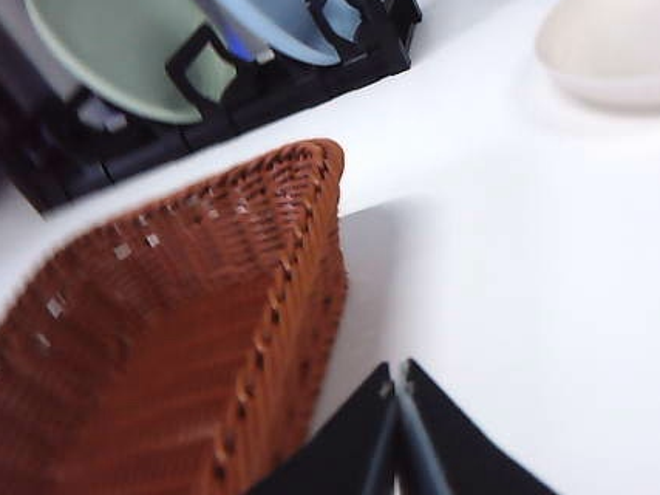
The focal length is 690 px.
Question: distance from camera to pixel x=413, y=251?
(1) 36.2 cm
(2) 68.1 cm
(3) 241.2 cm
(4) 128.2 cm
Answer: 1

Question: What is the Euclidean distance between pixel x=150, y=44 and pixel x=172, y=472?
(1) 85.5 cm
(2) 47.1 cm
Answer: 2

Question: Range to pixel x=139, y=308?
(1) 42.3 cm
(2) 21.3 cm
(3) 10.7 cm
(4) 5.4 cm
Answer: 1

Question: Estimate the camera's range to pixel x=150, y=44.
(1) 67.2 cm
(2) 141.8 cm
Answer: 1

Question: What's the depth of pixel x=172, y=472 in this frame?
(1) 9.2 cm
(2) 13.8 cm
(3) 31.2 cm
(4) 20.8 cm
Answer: 3

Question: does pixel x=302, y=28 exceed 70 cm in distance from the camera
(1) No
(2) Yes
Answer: 1

